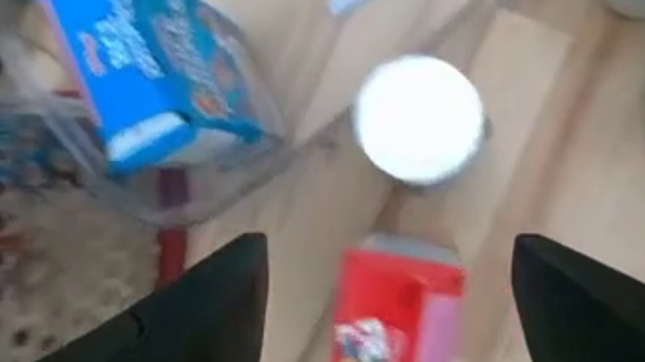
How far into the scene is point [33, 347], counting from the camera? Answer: 24.2 centimetres
